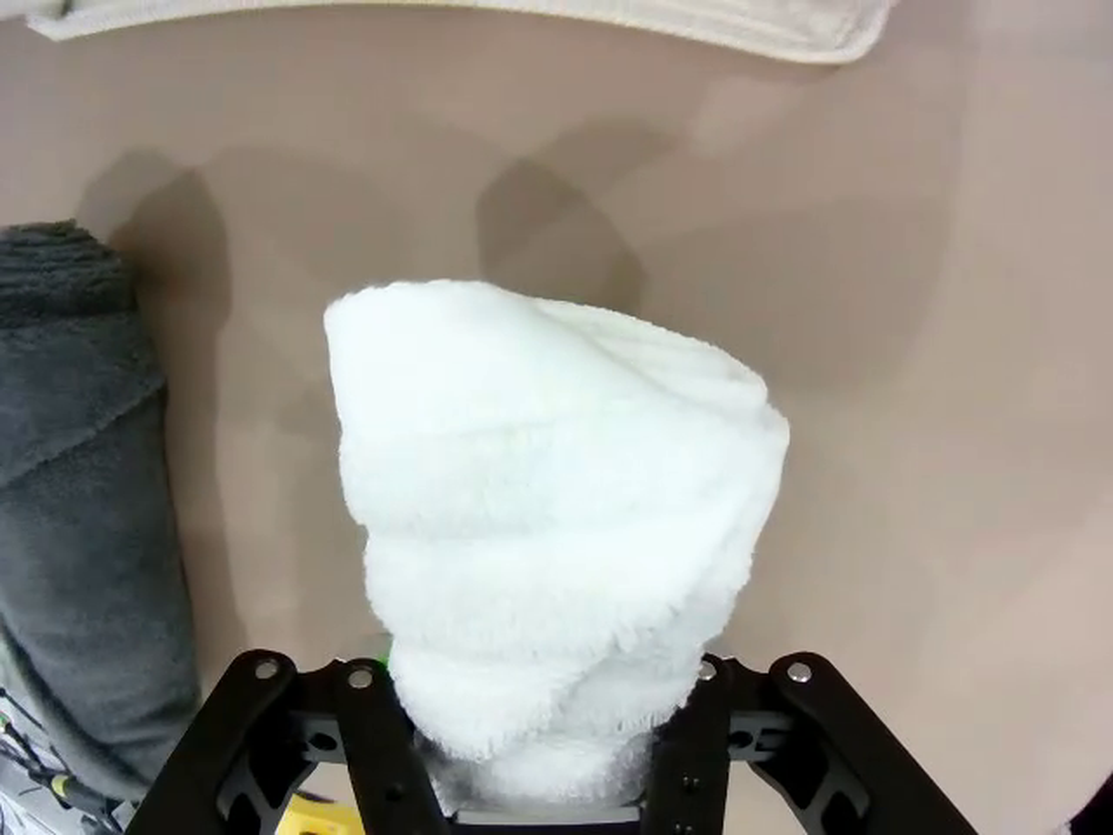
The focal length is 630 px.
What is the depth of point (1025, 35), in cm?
11.6
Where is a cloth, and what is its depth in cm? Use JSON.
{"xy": [94, 607], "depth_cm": 15.0}
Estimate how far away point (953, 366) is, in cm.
15.5
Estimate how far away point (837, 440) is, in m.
0.17
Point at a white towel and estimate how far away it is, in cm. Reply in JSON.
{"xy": [562, 468], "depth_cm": 8.4}
